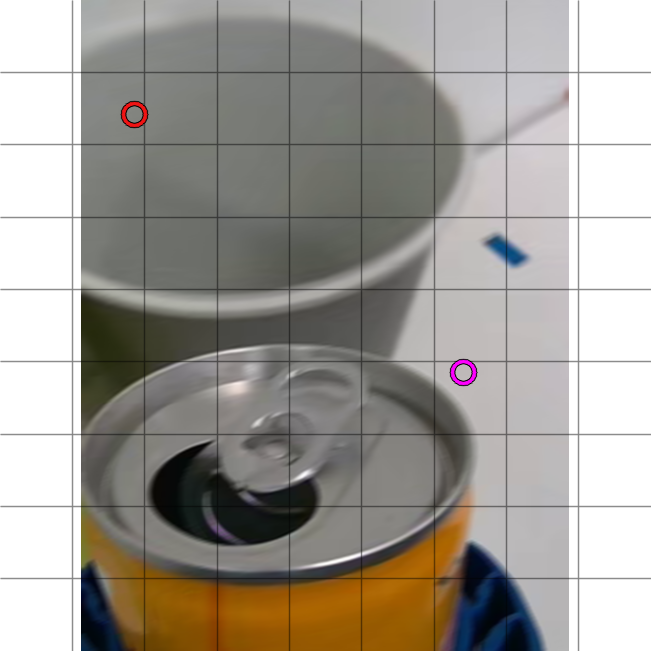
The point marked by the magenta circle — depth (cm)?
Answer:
It's 49 centimeters away.
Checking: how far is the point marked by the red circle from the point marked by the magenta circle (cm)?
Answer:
Estimated: 29 centimeters.
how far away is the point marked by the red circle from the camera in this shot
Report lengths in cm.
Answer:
Roughly 34 centimeters.
